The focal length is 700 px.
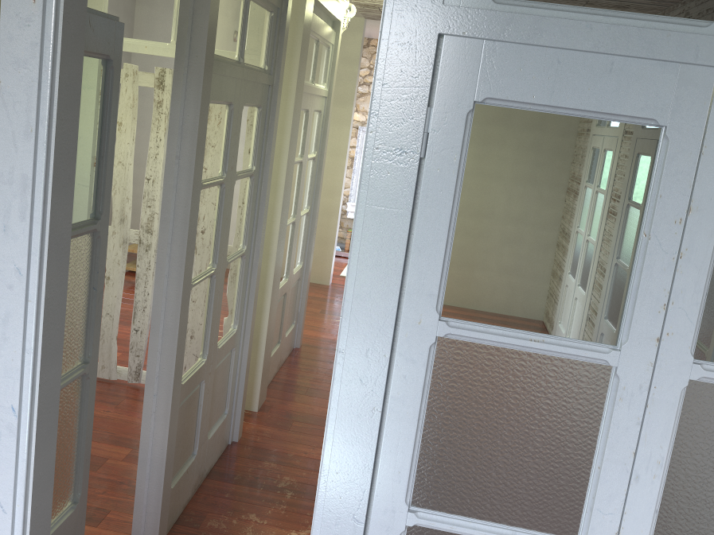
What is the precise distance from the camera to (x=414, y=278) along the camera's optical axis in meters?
1.45

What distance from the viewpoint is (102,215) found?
1999mm

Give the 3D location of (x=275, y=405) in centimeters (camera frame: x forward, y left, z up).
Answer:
(478, 55, -93)

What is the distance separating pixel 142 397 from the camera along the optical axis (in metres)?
4.62

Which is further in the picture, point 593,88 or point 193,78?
point 193,78

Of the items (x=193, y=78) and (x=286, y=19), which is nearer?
(x=193, y=78)

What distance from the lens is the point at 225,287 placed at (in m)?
7.44

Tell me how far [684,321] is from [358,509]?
0.78 metres

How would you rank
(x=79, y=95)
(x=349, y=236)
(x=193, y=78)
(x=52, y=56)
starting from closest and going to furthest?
(x=52, y=56) < (x=79, y=95) < (x=193, y=78) < (x=349, y=236)

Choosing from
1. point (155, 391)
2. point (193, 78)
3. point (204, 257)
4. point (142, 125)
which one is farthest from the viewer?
point (142, 125)

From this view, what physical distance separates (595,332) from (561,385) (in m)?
0.13

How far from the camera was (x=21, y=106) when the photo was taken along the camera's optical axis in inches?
57.8

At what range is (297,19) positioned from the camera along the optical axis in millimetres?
4111

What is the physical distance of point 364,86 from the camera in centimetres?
960

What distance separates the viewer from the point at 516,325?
1457mm

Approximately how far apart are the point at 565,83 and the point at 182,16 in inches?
67.9

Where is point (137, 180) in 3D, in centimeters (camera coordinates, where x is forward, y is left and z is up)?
(815, 257, 101)

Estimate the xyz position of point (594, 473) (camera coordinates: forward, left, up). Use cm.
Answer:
(149, -49, -43)

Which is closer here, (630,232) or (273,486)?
(630,232)

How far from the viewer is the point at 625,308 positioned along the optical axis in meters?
1.42

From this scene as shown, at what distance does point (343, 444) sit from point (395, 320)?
0.30 meters

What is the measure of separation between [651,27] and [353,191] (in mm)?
8565

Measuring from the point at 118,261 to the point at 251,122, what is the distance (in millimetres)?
1290
